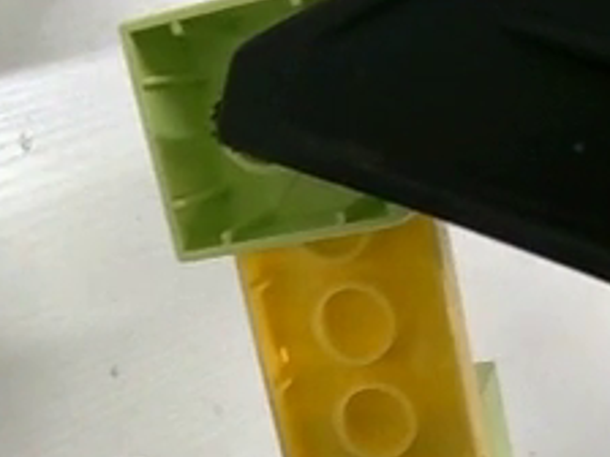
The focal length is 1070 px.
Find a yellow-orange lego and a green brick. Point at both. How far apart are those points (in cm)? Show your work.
Yellow-orange lego: at (360, 327), depth: about 15.9 cm
Green brick: at (232, 205), depth: about 14.4 cm
Offset in the image plane: about 2.3 cm
Depth offset = 15.9 - 14.4 = 1.5 cm
Straight-line distance = sqrt(offset in the image plane^2 + depth offset^2) = sqrt(2.3^2 + 1.5^2) = 2.7 cm
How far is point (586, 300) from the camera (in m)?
0.443
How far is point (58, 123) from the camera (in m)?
0.284
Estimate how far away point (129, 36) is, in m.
0.134
